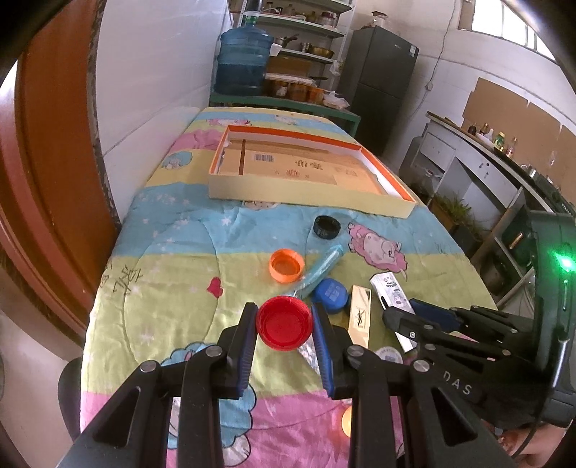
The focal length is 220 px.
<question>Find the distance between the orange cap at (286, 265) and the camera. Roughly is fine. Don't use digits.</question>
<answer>One hundred ninety-nine millimetres.</answer>
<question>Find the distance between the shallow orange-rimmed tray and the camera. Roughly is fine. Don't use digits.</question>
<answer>Two hundred sixty-seven millimetres.</answer>
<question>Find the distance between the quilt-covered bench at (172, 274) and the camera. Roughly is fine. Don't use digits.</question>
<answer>One hundred seventy millimetres.</answer>
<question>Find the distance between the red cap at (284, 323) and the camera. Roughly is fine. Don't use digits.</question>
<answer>One hundred eleven millimetres.</answer>
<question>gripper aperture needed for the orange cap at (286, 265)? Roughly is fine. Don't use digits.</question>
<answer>Thirty-one millimetres.</answer>
